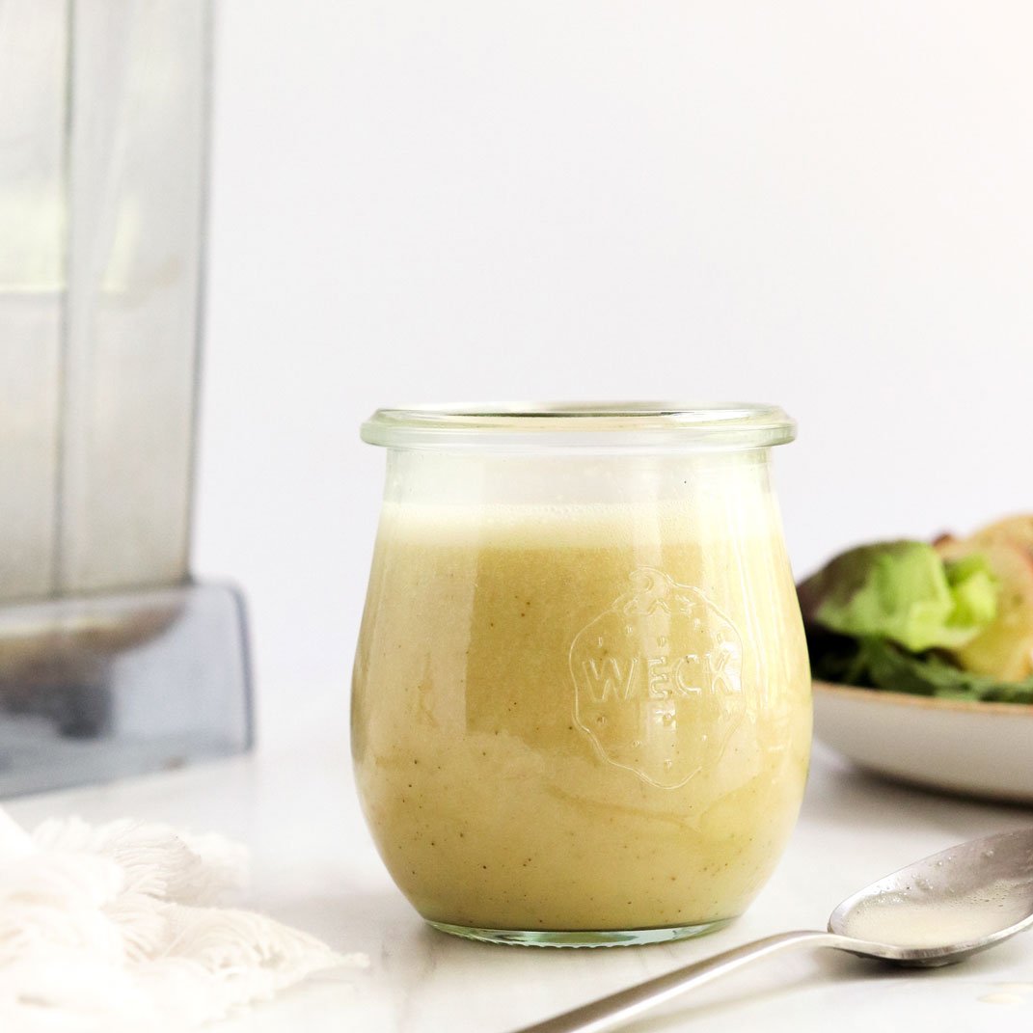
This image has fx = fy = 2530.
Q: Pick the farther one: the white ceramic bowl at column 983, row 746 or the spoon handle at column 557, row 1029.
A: the white ceramic bowl
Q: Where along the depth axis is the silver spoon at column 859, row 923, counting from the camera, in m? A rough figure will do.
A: 0.39m
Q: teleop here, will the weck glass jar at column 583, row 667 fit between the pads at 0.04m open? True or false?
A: false
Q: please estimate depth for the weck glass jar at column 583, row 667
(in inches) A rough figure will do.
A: 15in
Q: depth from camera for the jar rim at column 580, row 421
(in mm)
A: 381mm
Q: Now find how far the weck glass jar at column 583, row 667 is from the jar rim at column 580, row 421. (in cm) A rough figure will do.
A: 4cm
